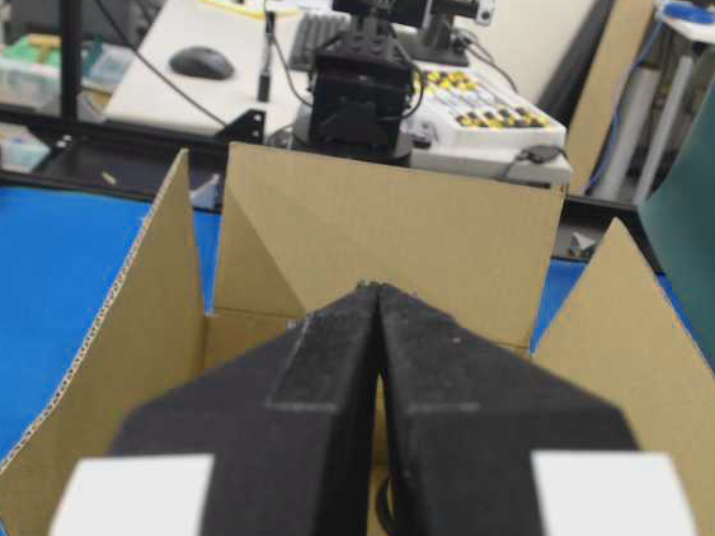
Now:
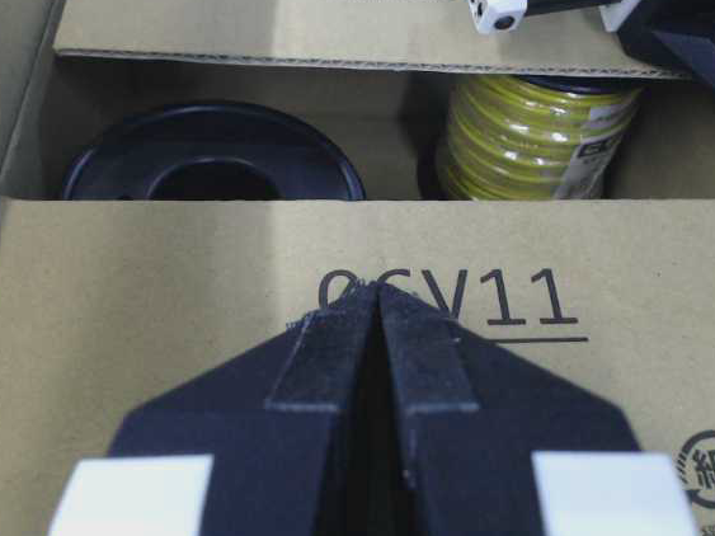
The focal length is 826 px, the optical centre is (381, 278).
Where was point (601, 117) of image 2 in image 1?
hidden
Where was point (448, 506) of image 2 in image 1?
on the gripper
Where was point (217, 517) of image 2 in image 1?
on the gripper
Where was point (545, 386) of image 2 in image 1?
on the gripper
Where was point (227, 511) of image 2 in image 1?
on the gripper
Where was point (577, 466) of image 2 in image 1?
on the gripper
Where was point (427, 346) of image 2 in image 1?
on the gripper
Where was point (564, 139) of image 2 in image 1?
hidden
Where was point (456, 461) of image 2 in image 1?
on the gripper
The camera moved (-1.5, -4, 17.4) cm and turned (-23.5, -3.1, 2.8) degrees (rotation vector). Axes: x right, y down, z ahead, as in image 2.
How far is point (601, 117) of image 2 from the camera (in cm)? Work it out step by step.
Same point in image 1: hidden, so can't triangulate
Estimated depth: about 27.4 cm
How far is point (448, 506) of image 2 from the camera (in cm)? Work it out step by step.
Same point in image 1: it moves with the camera, so can't triangulate
Estimated depth: about 7.6 cm
